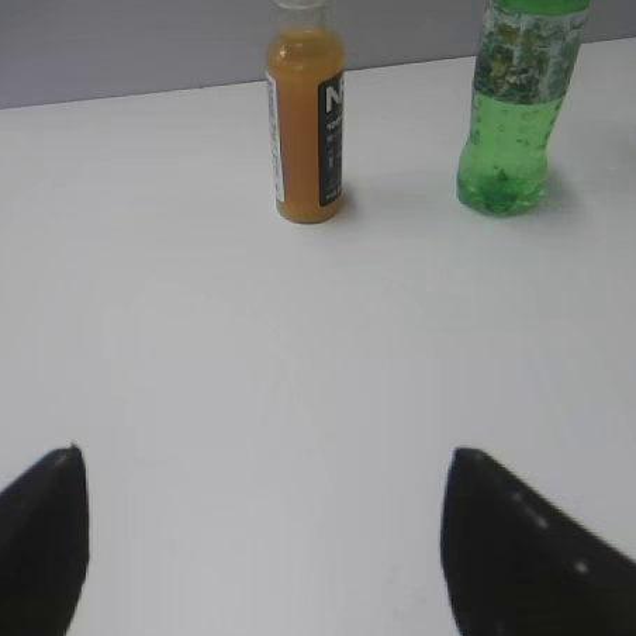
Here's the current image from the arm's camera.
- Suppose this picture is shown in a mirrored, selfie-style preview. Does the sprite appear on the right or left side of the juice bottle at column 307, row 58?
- Left
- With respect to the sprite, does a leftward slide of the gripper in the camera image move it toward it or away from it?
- Away from it
